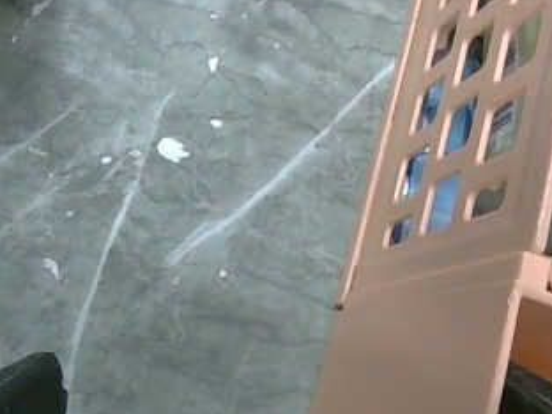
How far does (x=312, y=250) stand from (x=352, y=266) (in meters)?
0.013

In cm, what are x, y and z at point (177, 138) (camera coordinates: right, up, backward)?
(-2.8, 1.9, -20.1)

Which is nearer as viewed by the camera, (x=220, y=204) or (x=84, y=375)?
(x=84, y=375)

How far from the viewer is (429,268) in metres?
0.158

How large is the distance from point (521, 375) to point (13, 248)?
129 millimetres

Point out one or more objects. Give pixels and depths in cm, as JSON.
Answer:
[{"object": "orange rack", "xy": [423, 400], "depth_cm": 13.7}]

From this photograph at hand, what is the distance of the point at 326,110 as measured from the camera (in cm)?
21.7

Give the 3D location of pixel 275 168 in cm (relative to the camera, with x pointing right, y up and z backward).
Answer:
(0.0, 1.1, -20.8)

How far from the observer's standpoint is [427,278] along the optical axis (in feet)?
0.509

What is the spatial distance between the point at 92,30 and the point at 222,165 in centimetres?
5.1

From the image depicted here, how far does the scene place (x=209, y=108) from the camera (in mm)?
206

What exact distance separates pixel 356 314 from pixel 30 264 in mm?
87

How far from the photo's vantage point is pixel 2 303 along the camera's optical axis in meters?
0.178

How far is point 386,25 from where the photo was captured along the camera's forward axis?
0.230m

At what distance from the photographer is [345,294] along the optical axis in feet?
0.658

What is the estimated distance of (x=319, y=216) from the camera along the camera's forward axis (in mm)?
209

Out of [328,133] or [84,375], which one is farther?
[328,133]

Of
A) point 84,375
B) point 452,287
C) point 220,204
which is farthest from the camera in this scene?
point 220,204
